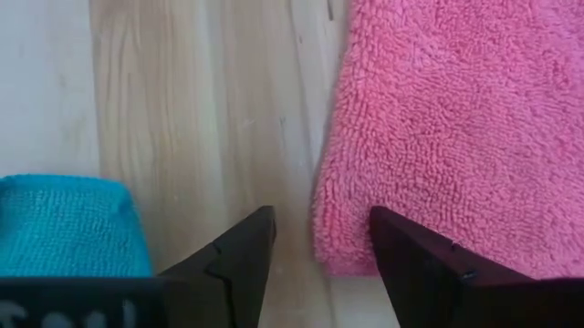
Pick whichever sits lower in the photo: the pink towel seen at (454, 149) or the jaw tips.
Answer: the jaw tips
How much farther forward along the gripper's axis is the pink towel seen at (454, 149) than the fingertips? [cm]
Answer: roughly 1 cm
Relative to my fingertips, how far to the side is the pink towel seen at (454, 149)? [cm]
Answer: 5 cm to the right
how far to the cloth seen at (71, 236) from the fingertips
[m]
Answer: roughly 0.08 m
